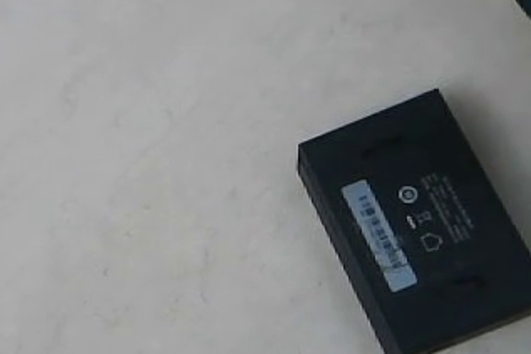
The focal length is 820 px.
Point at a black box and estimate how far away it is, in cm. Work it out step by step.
Pixel: (436, 259)
Edges: (369, 118), (474, 335)
Span in pixels = sqrt((474 - 369)^2 + (335 - 118)^2) = 241 px
Physical span ≈ 8.0 cm
Depth = focal length * physical span / span in pixels = 820 * 8.0 / 241 = 27.2 cm
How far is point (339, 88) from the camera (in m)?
0.312
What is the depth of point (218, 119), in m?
0.314
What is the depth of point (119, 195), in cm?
31.1
